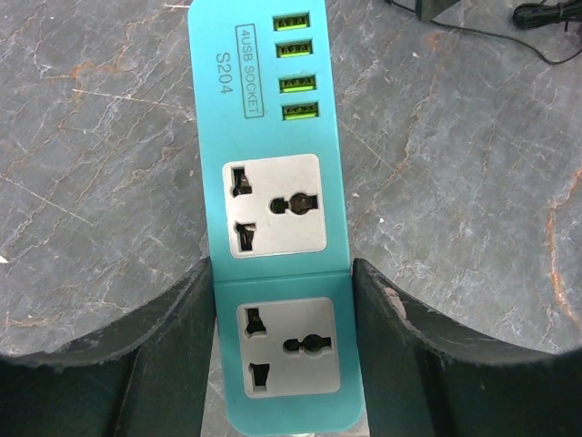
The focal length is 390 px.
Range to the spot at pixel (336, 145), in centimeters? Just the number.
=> 13.4
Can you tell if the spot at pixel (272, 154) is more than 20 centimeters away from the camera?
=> no
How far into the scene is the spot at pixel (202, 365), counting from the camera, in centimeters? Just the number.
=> 11.5
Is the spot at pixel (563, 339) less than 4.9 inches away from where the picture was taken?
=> no
